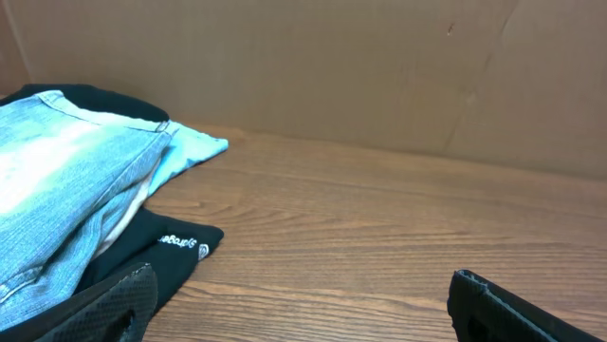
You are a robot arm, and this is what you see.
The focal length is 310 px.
the denim at x=81, y=155 L/R of the gripper: Left.
the denim at x=81, y=155 ahead of fingertips along the tool axis: 24.1cm.
